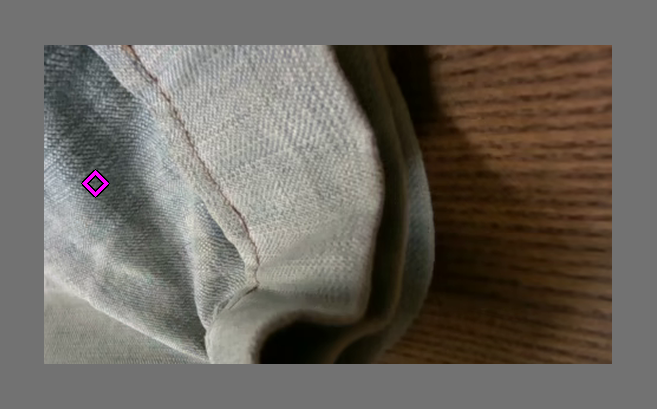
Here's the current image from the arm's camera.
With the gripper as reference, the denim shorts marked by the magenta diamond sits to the left.
